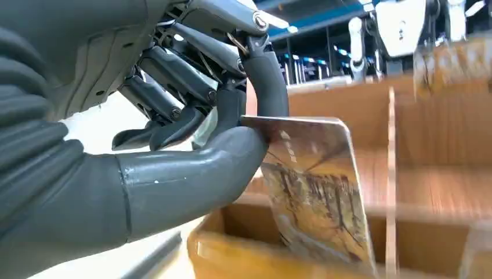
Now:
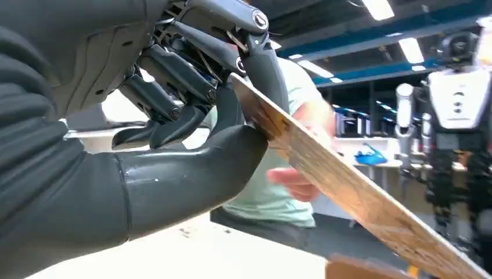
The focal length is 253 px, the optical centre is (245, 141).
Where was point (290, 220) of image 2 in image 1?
hidden
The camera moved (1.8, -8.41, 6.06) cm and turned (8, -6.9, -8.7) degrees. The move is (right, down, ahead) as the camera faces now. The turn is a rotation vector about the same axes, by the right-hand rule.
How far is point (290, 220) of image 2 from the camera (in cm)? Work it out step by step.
Same point in image 1: hidden, so can't triangulate
Estimated depth ≈ 82.8 cm
